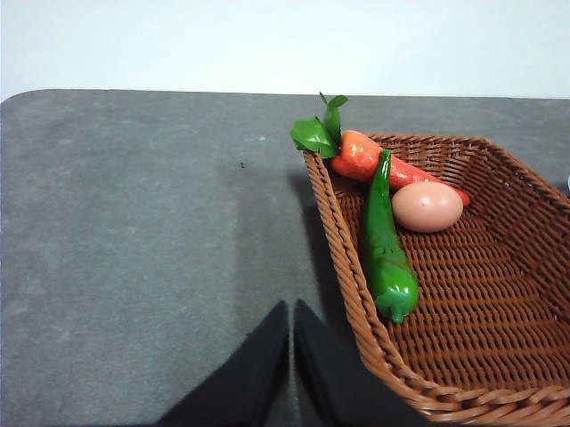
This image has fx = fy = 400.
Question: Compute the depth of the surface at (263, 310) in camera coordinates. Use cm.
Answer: Its depth is about 29 cm.

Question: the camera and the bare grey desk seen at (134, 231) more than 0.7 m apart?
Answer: No

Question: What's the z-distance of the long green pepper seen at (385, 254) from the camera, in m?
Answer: Approximately 0.28 m.

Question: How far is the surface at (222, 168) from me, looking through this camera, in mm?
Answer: 473 mm.

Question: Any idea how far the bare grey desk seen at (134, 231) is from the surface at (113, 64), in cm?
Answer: I get 44 cm.

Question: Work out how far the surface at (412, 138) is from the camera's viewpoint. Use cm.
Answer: Roughly 41 cm.

